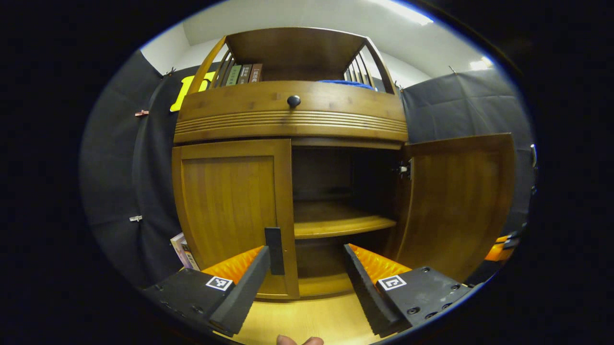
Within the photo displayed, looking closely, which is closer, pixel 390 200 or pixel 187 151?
pixel 187 151

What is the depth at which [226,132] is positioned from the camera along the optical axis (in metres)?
0.27

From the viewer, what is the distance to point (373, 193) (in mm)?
473

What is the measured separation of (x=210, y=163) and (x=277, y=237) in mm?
217

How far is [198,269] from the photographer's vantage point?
270mm

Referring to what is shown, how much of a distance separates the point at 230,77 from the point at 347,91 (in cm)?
51.4

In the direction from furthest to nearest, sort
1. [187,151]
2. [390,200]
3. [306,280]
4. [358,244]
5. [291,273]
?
[358,244]
[306,280]
[390,200]
[291,273]
[187,151]

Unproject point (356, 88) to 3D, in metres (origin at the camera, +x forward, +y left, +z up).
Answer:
(0.296, -0.118, 0.229)

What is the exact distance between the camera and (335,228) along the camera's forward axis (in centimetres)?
33.6

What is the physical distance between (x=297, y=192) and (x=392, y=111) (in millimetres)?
518

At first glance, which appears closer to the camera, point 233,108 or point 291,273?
point 233,108

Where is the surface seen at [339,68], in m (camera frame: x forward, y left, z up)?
(0.648, -0.185, 0.672)

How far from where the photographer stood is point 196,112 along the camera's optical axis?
258 millimetres

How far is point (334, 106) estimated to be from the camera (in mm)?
291

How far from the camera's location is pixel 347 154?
70.3 centimetres

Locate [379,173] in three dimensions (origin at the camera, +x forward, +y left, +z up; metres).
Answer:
(0.440, -0.227, 0.002)

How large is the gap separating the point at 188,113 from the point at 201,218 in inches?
10.95

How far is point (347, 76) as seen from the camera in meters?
0.68

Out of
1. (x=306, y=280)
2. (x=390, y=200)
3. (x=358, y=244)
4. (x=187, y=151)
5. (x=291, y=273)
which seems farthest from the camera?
(x=358, y=244)

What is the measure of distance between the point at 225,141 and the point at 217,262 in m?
0.34

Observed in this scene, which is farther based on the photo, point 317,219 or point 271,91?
point 317,219

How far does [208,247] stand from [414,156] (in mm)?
533

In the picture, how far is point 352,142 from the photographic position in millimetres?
302
